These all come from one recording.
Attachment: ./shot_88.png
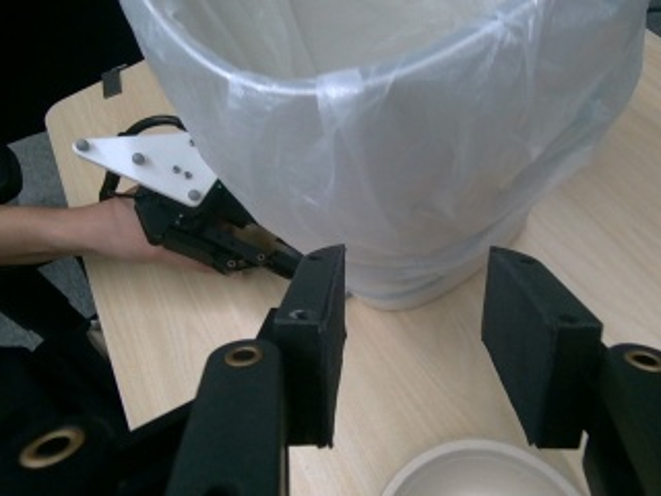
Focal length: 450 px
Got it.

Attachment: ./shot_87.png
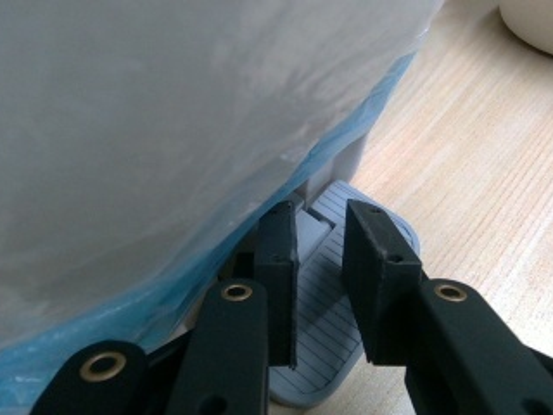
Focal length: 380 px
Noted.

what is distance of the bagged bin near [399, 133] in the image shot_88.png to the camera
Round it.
6 in

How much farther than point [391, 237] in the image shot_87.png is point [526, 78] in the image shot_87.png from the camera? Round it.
4 in

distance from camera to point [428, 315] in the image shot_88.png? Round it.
14 in

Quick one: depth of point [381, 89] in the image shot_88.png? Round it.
5 in

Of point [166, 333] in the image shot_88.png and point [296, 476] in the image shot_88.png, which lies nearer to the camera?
Point [296, 476] in the image shot_88.png

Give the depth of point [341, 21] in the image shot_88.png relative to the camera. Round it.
13 in

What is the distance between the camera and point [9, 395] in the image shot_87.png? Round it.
3 in

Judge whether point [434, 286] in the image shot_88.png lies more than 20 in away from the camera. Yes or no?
No

